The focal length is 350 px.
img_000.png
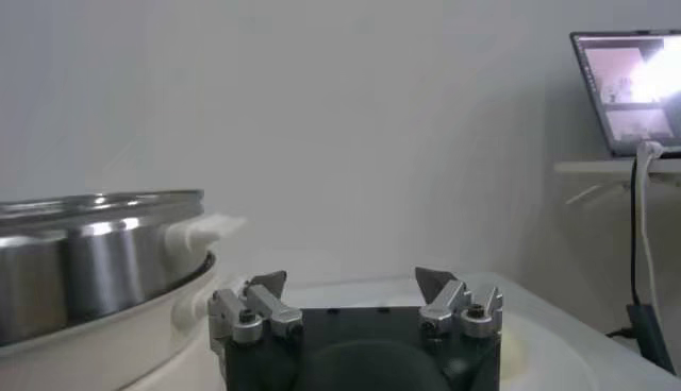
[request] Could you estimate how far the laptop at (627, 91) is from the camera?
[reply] 638 mm
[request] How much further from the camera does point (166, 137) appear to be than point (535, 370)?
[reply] 276 mm
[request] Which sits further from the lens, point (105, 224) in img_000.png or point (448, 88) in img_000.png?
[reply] point (448, 88) in img_000.png
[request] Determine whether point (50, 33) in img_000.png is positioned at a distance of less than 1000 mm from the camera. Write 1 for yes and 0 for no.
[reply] 1
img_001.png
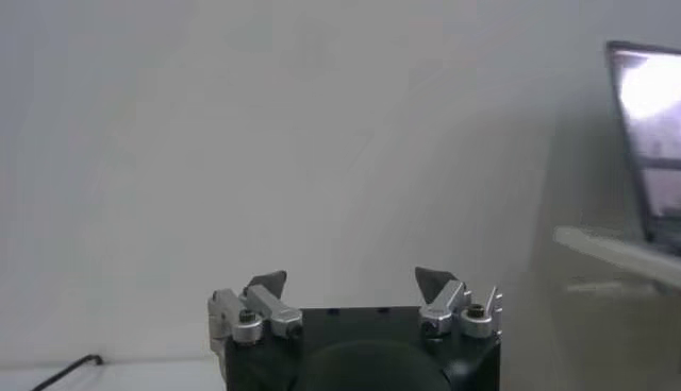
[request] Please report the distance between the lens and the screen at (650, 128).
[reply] 443 mm
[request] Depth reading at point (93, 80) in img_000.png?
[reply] 633 mm
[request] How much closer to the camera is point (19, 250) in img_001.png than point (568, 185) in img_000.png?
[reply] 322 mm
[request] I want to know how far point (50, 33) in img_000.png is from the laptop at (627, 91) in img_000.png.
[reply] 1046 mm
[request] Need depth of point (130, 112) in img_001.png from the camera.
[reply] 432 mm
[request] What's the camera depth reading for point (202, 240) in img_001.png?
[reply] 477 mm
